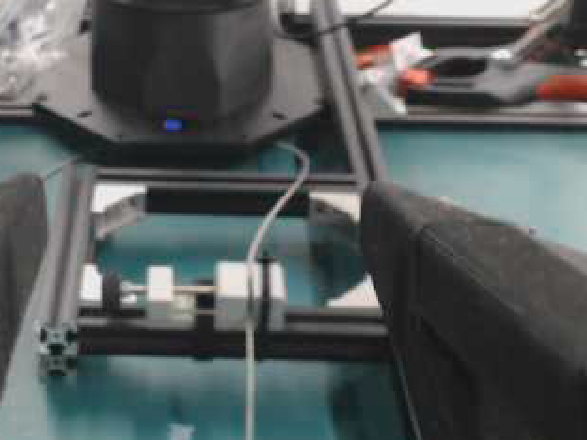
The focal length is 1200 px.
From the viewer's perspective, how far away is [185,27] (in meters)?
0.729

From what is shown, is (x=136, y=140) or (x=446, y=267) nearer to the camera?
(x=446, y=267)

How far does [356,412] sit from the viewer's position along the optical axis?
1.899ft

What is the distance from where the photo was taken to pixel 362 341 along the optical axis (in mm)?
586

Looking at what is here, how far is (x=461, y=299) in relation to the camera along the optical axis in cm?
12.4

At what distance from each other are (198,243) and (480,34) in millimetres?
363

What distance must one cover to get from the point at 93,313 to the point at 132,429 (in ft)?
0.203

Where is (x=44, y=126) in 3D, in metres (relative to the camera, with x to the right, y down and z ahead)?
(-0.167, -0.062, 0.790)

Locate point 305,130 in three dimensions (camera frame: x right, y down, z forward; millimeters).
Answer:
(8, -59, 798)

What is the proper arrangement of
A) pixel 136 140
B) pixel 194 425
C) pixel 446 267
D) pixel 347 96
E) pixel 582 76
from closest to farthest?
pixel 446 267 < pixel 194 425 < pixel 136 140 < pixel 347 96 < pixel 582 76

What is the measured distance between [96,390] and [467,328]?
47.1cm

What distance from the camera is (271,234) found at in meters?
0.699

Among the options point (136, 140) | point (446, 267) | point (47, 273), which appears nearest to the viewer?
point (446, 267)

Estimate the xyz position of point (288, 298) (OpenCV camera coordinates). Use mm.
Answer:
(-3, 42, 649)

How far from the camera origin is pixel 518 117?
0.844 meters

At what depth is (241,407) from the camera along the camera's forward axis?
0.576 metres

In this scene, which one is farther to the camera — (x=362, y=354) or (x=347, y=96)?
(x=347, y=96)

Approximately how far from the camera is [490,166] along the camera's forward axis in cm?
79.5

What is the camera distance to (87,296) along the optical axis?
58.3 centimetres

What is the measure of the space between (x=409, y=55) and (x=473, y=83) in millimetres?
58

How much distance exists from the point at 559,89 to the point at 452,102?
7.9 cm

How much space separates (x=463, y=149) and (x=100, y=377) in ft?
1.086
